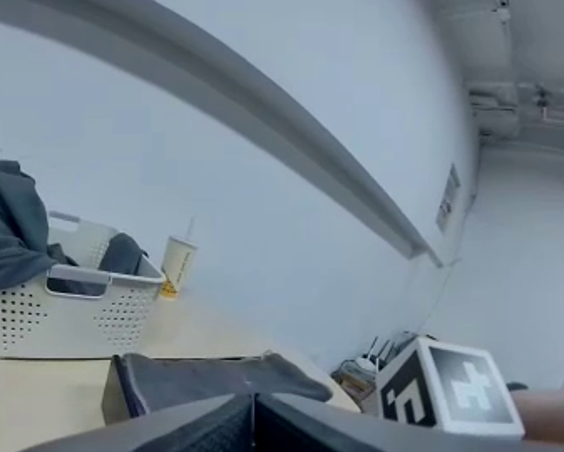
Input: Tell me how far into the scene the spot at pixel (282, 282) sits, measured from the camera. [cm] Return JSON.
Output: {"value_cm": 121.3}
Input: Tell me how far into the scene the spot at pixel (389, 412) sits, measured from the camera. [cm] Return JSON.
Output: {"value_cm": 13.8}
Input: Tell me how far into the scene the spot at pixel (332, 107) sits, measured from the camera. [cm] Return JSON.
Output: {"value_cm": 97.3}
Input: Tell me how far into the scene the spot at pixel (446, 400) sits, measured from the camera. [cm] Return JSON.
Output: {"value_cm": 10.5}
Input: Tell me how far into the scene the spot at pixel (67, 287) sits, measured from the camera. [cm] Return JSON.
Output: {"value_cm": 22.7}
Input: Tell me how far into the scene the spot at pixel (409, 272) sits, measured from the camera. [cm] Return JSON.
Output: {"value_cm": 220.3}
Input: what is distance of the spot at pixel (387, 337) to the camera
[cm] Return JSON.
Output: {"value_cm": 226.8}
